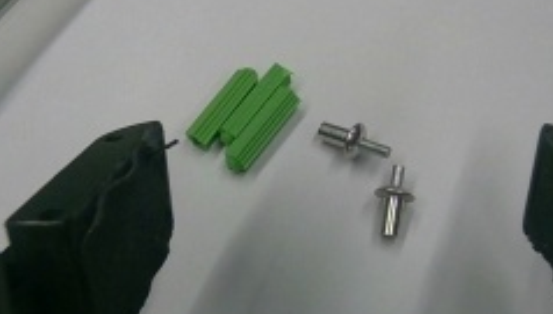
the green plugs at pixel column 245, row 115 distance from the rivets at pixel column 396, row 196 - 43 millimeters
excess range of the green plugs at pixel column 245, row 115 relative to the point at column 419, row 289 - 22 millimeters
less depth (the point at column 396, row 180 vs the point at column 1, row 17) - the point at column 396, row 180
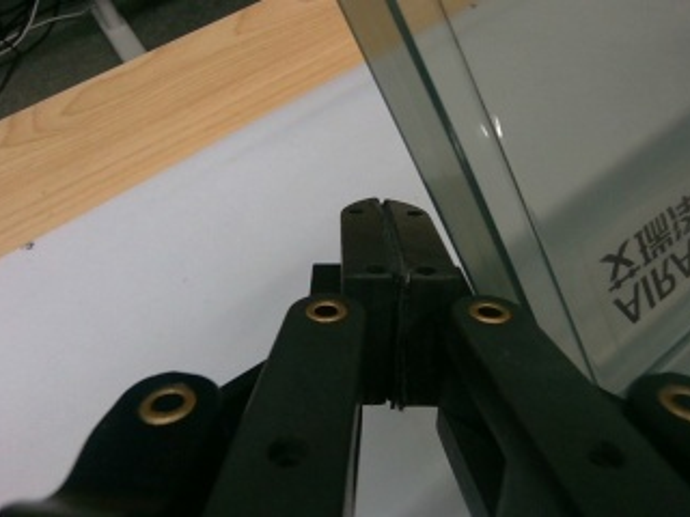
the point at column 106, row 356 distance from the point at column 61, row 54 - 1527 millimeters
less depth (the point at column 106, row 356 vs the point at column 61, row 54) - the point at column 106, row 356
